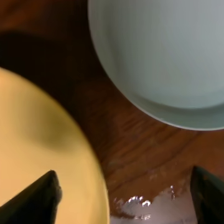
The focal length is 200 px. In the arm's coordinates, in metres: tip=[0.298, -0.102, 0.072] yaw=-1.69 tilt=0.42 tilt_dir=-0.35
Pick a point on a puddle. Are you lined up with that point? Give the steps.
Puddle: pixel (170, 205)
Spot straight below the gripper: (109, 149)
Error right in the picture ≈ 0.057 m
Error up in the picture ≈ -0.055 m
Picture right, in the arm's axes = (cos(yaw), sin(yaw)) = (cos(-1.69), sin(-1.69)) = (-0.119, -0.993)
Picture up, in the arm's axes = (-sin(yaw), cos(yaw)) = (0.993, -0.119)
Move = error right × picture right + error up × picture up = 0.057 × (-0.119, -0.993) + (-0.055) × (0.993, -0.119) = (-0.061, -0.050) m
New position = tip + move = (0.298, -0.102) + (-0.061, -0.050) = (0.237, -0.152) m
Length of the move = √((-0.061)² + (-0.050)²) = 0.079 m
Lined up (within 0.02 m)? 0.079 ≥ 0.02, so no
